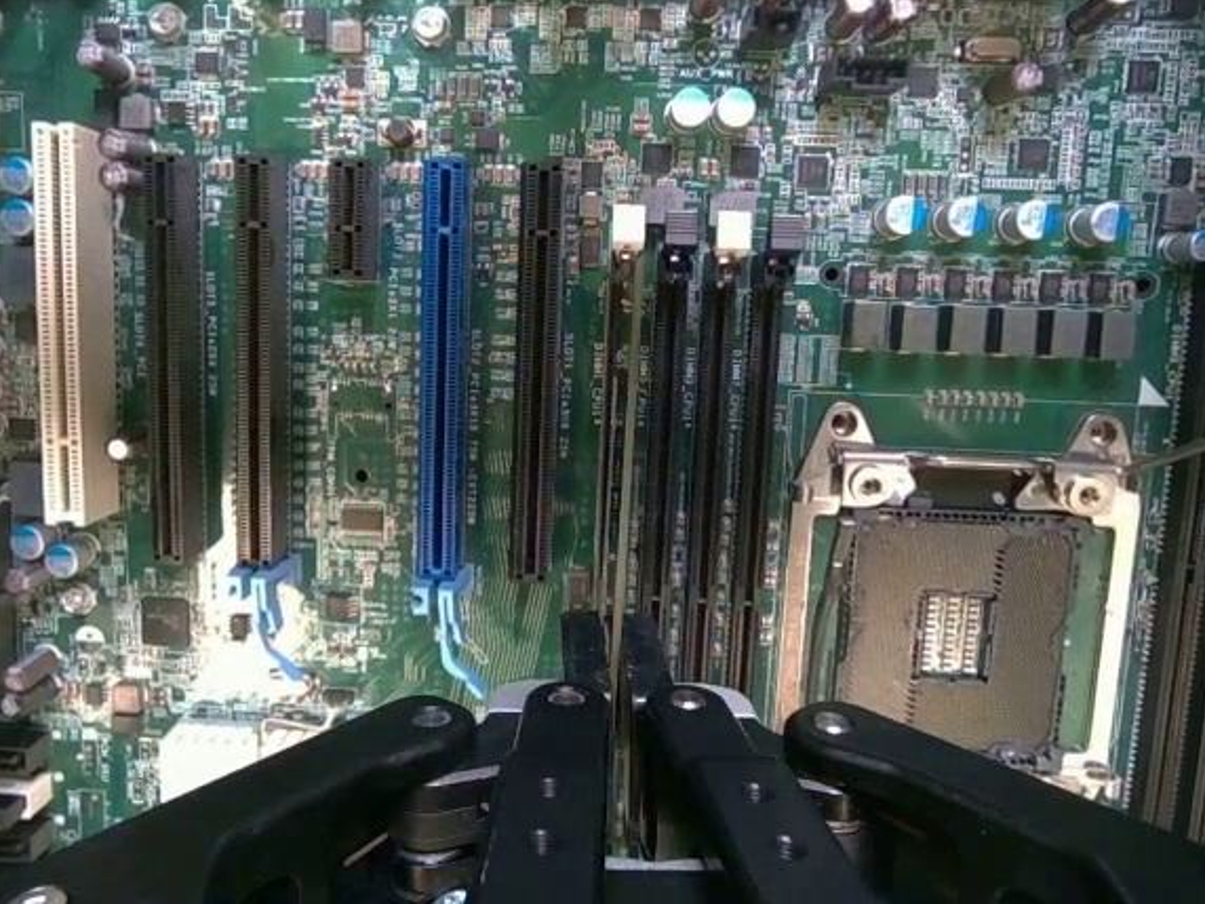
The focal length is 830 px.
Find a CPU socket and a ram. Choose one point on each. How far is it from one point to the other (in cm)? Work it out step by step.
CPU socket: at (949, 610), depth ≈ 18.4 cm
Ram: at (618, 430), depth ≈ 18.2 cm
Offset in the image plane ≈ 8.5 cm
Depth offset = 18.4 − 18.2 = 0.2 cm
Straight-line distance = √(offset in the image plane² + depth offset²) = √(8.5² + 0.2²) = 8.5 cm
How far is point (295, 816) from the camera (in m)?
0.085
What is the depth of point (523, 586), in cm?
19.0
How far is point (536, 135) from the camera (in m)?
0.178
